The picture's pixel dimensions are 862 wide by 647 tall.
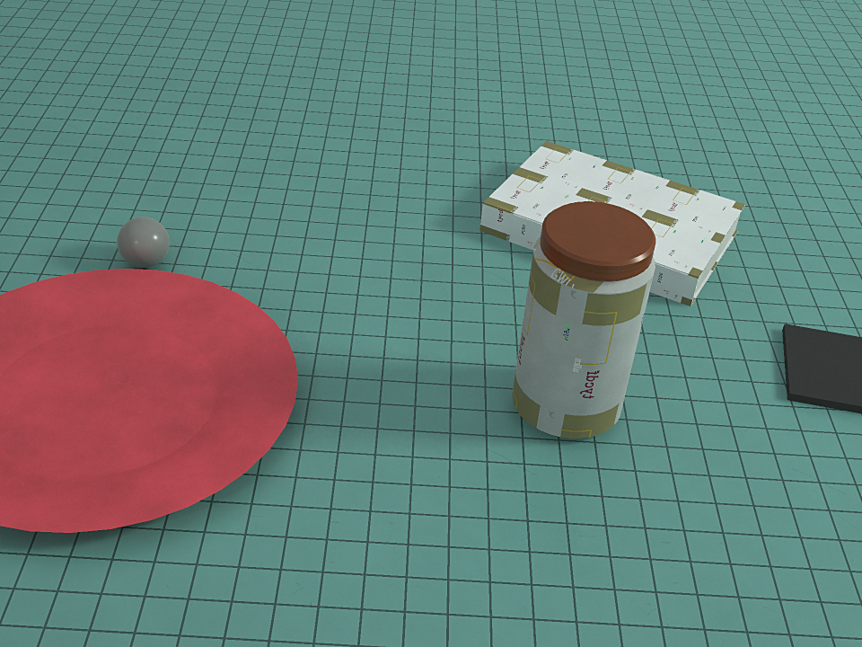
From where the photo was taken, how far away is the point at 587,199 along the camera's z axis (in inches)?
36.57

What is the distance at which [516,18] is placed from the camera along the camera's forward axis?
4.242 feet

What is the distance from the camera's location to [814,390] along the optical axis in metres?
0.785

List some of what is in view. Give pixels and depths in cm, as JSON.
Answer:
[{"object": "book", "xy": [661, 202], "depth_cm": 93.2}, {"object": "ball", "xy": [143, 242], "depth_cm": 83.2}]

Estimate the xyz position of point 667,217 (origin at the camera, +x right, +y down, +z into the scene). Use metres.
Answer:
(0.198, -0.088, 0.914)

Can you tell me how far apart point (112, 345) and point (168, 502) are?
0.169m

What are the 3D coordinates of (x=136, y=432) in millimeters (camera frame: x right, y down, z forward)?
(-192, 71, 711)

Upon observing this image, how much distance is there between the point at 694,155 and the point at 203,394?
561 mm

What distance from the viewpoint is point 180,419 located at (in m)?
0.723

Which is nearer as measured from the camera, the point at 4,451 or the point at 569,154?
the point at 4,451

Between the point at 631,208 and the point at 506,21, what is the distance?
0.454 meters

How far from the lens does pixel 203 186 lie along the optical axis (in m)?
0.958

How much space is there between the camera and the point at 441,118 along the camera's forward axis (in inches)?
42.73

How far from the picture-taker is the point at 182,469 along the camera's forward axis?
0.679 meters

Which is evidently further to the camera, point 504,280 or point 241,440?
point 504,280

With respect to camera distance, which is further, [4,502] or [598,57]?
[598,57]

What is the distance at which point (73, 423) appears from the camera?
0.714 metres

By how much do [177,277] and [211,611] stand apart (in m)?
0.300
